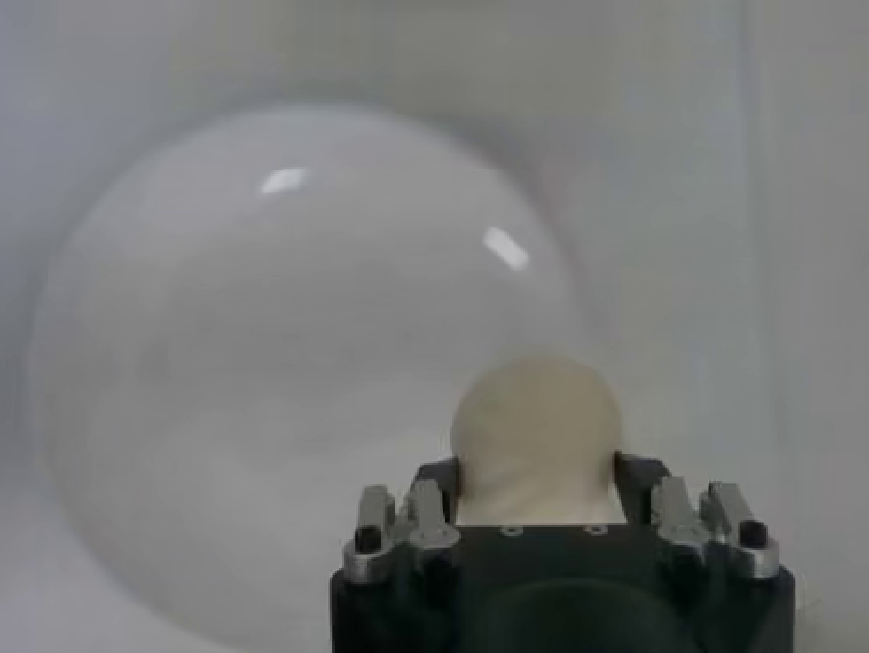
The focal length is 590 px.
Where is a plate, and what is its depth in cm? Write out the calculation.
Location: (208, 391)
Endpoints: (95, 553), (466, 149)
Span in pixels = √((466 − 95)² + (553 − 149)²) = 549 px
Actual span ≈ 32.7 cm
Distance from the camera = focal length × actual span ÷ span in pixels = 590 × 32.7 ÷ 549 = 35.1 cm
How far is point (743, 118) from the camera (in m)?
0.517
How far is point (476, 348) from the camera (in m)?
0.402
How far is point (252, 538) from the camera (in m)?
0.342
